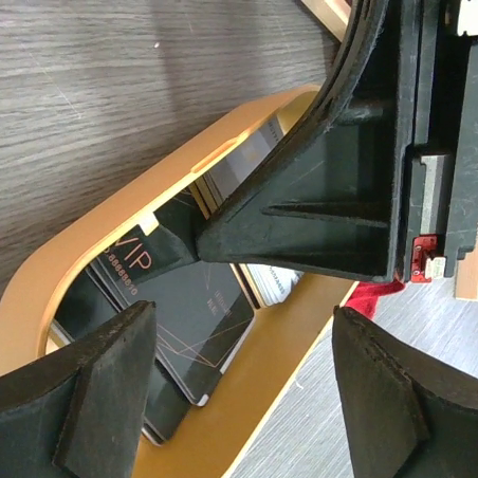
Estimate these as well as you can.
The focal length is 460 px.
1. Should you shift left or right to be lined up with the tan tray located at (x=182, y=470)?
left
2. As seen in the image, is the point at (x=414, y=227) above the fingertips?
yes
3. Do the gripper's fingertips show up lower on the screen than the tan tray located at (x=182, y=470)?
no
